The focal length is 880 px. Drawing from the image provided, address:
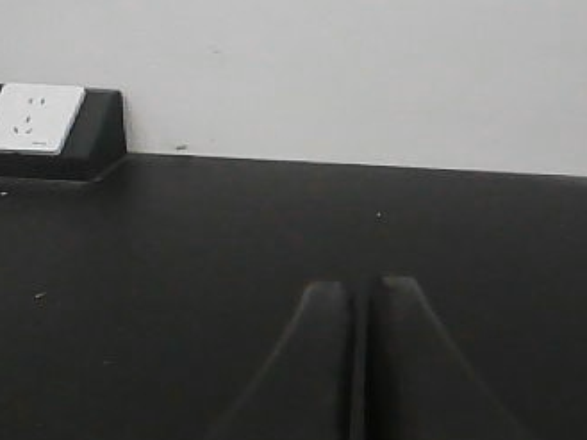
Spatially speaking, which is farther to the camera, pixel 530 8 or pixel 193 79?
pixel 193 79

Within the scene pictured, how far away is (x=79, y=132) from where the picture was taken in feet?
2.889

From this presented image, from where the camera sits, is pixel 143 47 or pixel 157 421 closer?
pixel 157 421

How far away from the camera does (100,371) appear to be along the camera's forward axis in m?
0.569

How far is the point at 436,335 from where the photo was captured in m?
0.105

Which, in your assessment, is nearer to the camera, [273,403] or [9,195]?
[273,403]

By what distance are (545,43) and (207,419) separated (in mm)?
500

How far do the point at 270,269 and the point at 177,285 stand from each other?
7.1 cm

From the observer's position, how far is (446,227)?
2.473 feet

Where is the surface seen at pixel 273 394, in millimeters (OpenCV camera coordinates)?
(-2, 18, 93)

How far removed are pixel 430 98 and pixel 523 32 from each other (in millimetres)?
111

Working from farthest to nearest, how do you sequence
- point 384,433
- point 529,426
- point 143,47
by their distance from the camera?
1. point 143,47
2. point 529,426
3. point 384,433

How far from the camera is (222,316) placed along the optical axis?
626mm

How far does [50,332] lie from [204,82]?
1.203 ft

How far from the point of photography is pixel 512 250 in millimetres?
709

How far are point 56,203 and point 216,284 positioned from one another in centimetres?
22.0

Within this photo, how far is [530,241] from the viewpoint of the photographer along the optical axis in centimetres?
72.6

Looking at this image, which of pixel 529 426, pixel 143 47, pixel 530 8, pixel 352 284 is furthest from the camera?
pixel 143 47

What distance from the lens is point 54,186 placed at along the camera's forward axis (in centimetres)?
85.5

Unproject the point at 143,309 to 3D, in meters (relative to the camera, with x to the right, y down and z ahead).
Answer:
(-0.103, 0.061, 0.637)

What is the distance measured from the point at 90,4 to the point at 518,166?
0.461 meters

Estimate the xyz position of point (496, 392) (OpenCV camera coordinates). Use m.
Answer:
(0.122, 0.103, 0.535)

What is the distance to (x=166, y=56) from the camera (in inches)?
35.39
